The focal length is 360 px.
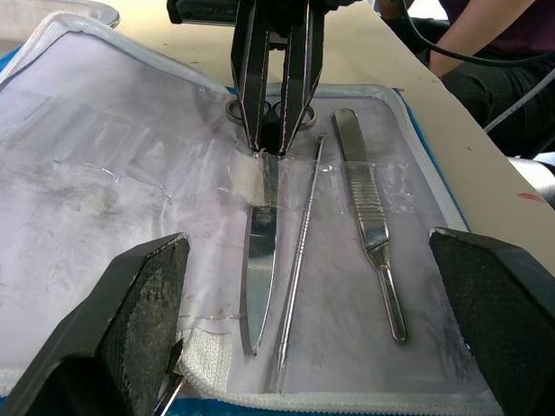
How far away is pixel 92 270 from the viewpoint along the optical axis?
0.09 metres

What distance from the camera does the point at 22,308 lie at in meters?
0.08

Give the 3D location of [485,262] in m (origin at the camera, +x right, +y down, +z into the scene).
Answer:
(0.044, 0.011, 0.074)

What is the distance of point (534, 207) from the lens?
0.404 feet

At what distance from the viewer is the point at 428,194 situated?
0.408ft

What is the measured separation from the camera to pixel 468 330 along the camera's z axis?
0.261ft

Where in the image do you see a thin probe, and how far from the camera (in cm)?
(299, 251), 10.5 cm

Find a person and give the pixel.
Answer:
[502, 28]

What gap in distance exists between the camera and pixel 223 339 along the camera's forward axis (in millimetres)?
86

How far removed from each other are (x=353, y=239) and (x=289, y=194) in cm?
2.6

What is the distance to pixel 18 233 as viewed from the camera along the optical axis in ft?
0.32

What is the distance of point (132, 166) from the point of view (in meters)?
0.12

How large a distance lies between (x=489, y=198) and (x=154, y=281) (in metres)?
0.11

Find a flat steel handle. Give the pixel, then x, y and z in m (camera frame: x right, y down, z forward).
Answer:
(372, 215), at (0.031, 0.003, 0.116)

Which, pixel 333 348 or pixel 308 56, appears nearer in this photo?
pixel 333 348

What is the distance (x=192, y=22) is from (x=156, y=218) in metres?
0.11

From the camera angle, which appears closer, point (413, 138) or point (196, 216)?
point (196, 216)

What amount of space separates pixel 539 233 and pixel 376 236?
54mm

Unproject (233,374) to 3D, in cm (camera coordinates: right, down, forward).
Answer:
(-1.0, 3.8, 8.0)

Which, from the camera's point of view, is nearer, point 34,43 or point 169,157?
point 169,157
